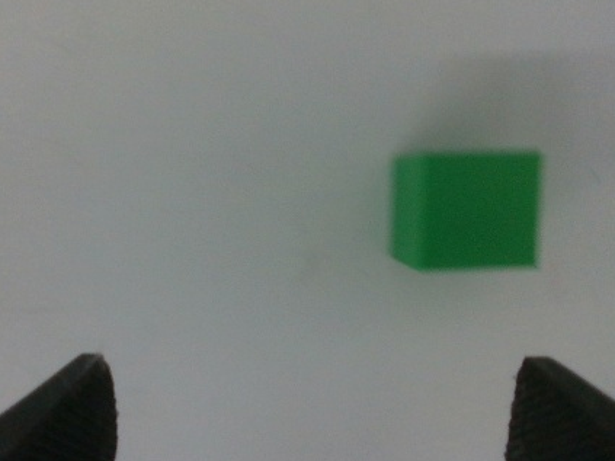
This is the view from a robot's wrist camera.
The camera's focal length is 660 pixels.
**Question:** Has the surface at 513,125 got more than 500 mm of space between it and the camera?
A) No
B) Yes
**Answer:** A) No

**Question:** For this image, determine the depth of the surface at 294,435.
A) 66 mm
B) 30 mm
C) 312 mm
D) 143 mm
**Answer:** C) 312 mm

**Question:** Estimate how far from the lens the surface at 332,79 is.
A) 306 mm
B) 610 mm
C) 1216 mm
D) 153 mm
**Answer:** A) 306 mm

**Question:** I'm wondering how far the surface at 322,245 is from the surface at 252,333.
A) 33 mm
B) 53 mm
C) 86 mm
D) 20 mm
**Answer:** B) 53 mm

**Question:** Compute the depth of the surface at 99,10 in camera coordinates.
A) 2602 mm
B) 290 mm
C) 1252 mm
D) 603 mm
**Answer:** B) 290 mm

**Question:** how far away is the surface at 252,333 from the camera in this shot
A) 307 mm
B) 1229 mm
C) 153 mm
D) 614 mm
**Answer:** A) 307 mm

